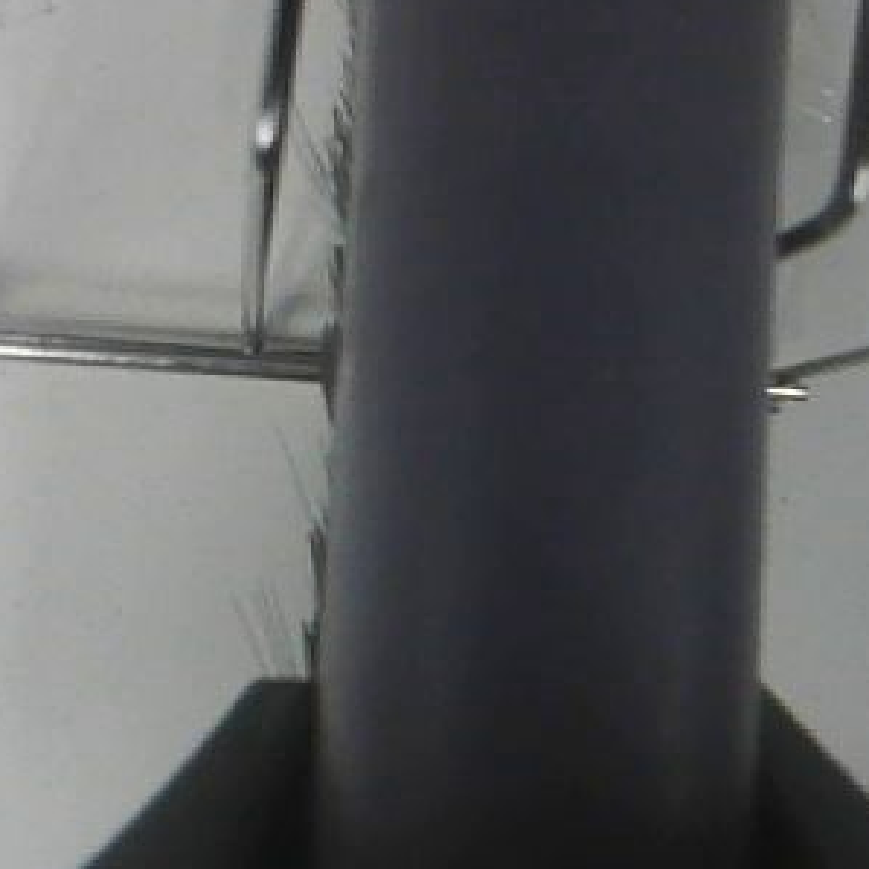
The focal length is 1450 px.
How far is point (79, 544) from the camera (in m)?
0.200
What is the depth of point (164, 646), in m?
0.201
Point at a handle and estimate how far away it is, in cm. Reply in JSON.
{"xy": [553, 422], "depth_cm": 9.7}
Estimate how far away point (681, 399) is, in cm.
9.9
